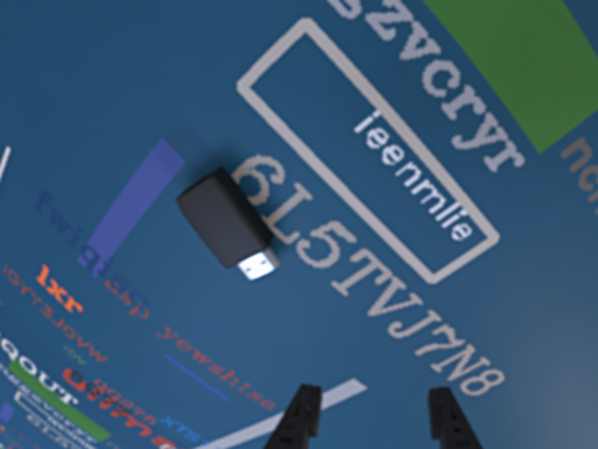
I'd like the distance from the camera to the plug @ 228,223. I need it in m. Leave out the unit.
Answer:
0.148
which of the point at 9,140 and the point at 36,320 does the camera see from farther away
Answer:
point at 36,320
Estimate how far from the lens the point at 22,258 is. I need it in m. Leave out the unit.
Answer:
0.206
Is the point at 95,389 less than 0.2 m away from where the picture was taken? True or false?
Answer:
false
